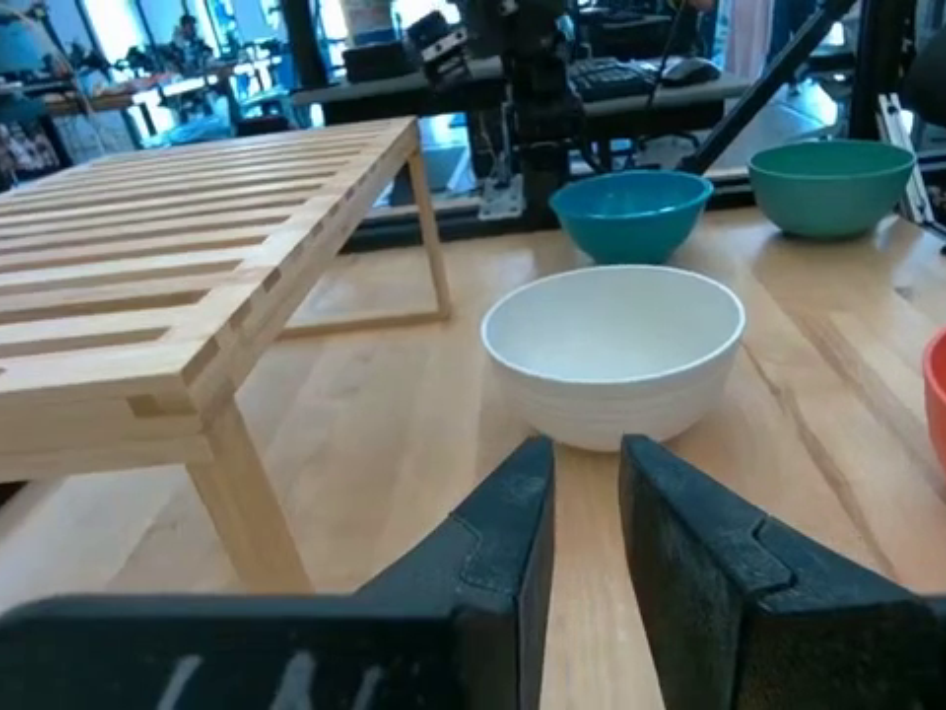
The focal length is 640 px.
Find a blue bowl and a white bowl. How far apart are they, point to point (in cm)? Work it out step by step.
Blue bowl: pixel (645, 225), depth ≈ 55.5 cm
White bowl: pixel (611, 338), depth ≈ 43.9 cm
Difference across the image ≈ 11.1 cm
Depth difference = 55.5 − 43.9 = 11.6 cm
Distance = √(difference across the image² + depth difference²) = √(11.1² + 11.6²) = 16.1 cm
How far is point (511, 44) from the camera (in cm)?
53.1
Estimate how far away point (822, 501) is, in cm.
31.6
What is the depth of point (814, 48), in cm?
68.5
